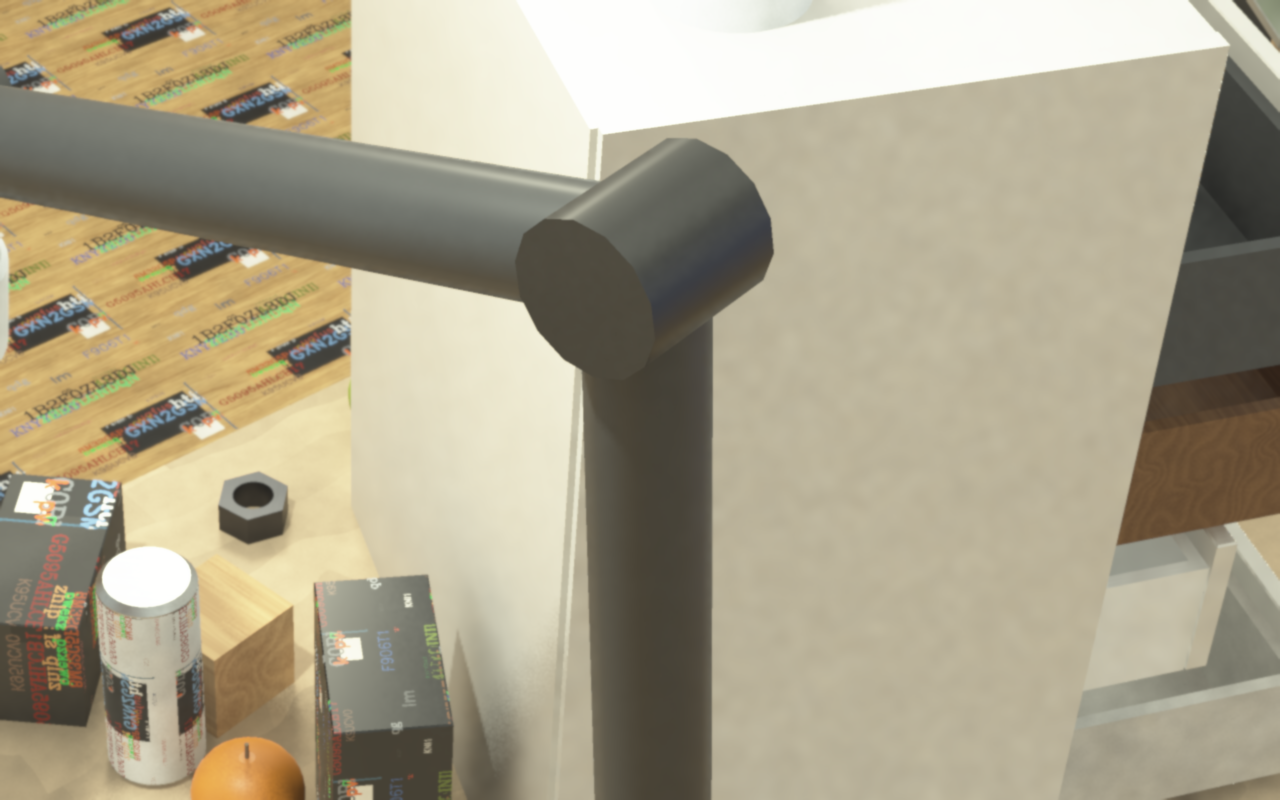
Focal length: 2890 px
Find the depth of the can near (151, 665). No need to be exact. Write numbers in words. One hundred fifty-one centimetres
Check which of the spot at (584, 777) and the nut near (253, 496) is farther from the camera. The nut near (253, 496)
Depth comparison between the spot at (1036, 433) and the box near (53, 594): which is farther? The box near (53, 594)
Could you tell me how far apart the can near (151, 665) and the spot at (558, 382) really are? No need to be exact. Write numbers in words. Thirty-six centimetres
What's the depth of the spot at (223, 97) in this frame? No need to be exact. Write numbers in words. Three hundred seventy-six centimetres
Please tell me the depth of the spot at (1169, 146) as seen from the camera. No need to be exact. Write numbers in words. One hundred twenty-six centimetres
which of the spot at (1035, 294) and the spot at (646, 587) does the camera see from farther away The spot at (1035, 294)
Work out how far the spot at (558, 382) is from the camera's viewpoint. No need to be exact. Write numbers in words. One hundred twenty-six centimetres
